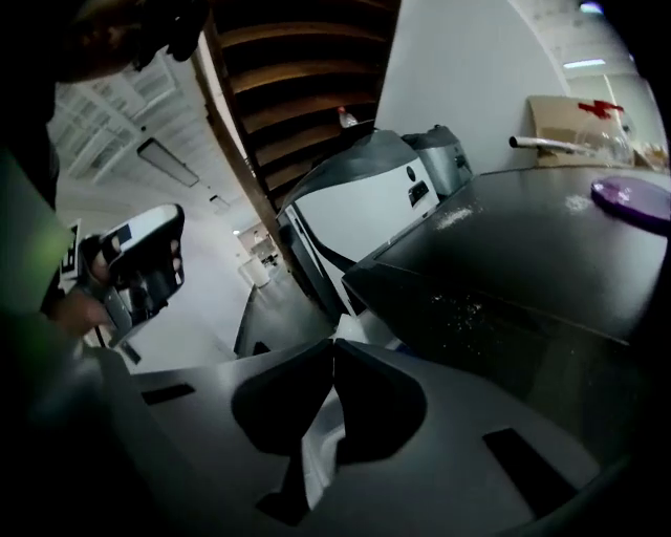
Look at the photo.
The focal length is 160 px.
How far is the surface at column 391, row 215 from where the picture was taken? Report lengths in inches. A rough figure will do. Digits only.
16
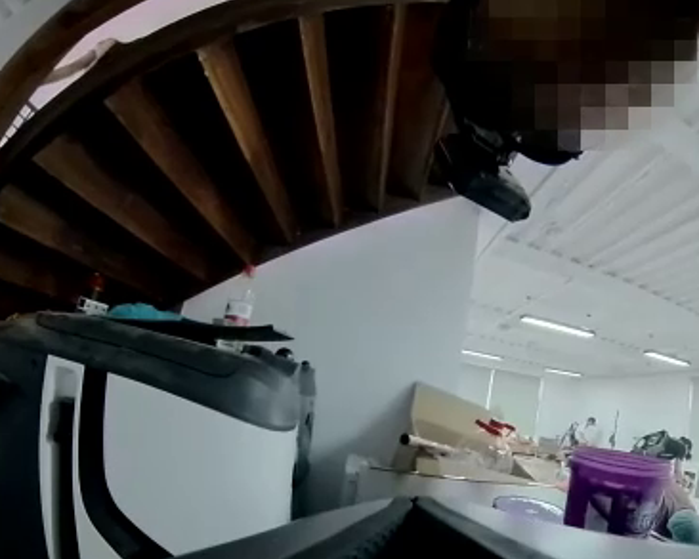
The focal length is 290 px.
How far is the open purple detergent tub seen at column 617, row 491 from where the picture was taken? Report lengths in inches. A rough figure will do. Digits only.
8
